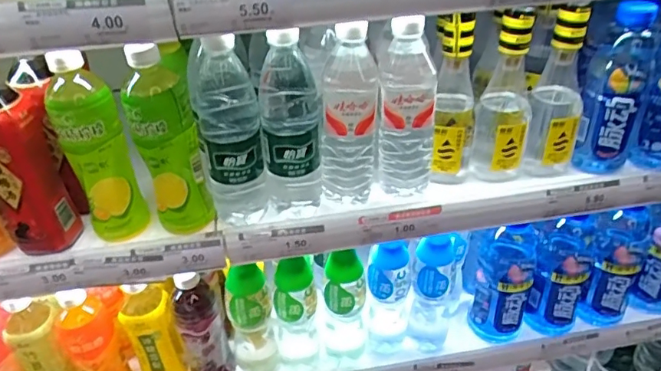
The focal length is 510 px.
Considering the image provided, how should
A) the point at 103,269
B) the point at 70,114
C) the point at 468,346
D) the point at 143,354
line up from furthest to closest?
the point at 468,346 → the point at 143,354 → the point at 103,269 → the point at 70,114

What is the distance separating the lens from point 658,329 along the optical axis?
85.6 centimetres

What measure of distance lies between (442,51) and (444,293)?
344 millimetres

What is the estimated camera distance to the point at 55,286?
22.80 inches

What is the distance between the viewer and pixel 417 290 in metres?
0.766

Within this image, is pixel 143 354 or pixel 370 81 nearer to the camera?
pixel 370 81

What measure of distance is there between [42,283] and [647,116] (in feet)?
2.446

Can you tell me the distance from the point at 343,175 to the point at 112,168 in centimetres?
25.7

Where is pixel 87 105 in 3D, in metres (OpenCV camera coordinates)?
(-0.244, -0.080, 0.511)

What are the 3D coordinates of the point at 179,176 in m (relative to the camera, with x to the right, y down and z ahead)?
(-0.165, -0.010, 0.558)

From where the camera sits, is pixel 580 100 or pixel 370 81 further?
pixel 580 100

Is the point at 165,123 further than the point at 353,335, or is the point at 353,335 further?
the point at 353,335

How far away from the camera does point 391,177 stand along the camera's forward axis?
24.42 inches

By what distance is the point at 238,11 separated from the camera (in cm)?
44.1

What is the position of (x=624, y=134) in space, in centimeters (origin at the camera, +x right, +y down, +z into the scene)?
(36.5, -6.3, 63.3)

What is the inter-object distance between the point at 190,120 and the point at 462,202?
336 millimetres

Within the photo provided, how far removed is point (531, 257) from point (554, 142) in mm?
225

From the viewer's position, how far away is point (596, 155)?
64.5 centimetres

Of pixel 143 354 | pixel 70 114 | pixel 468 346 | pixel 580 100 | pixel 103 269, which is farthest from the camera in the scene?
pixel 468 346

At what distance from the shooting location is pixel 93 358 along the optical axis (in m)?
0.693

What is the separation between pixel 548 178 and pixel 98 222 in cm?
55.1

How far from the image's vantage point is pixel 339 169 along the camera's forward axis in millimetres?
600

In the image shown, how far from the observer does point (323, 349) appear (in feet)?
2.653
